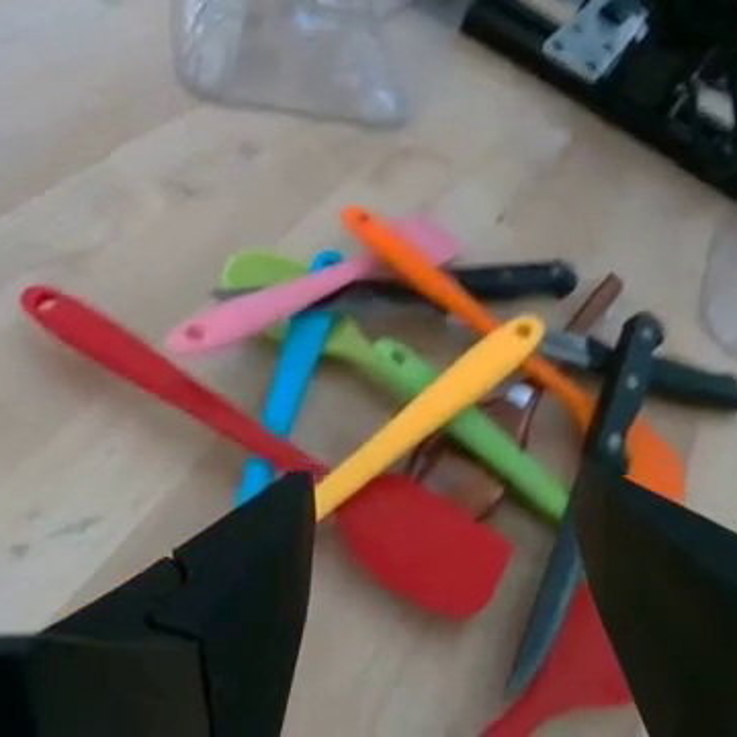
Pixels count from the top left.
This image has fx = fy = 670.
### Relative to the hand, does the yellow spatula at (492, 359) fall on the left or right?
right

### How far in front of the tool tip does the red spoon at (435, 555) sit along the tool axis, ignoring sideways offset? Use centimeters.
10.7

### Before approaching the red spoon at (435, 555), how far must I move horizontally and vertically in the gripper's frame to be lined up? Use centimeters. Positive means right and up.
1.0, -8.8

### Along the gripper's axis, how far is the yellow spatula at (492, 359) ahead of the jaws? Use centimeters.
14.7

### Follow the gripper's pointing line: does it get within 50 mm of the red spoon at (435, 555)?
no

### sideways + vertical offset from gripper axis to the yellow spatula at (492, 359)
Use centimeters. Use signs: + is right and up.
3.4, -2.7

